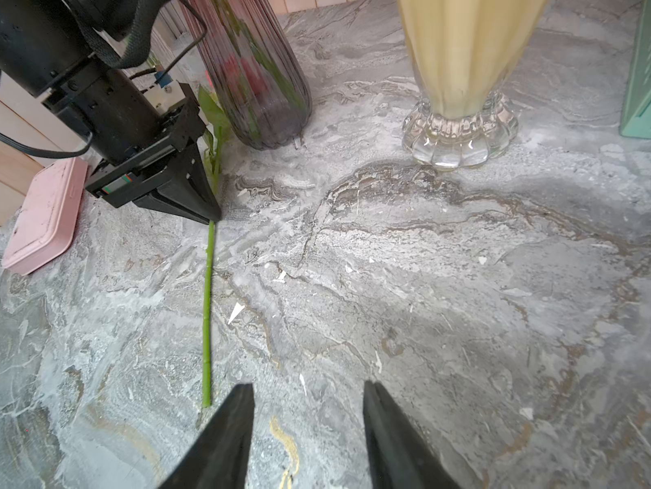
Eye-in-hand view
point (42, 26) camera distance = 15.3 centimeters
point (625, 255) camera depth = 17.9 centimeters
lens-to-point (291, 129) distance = 31.6 centimeters
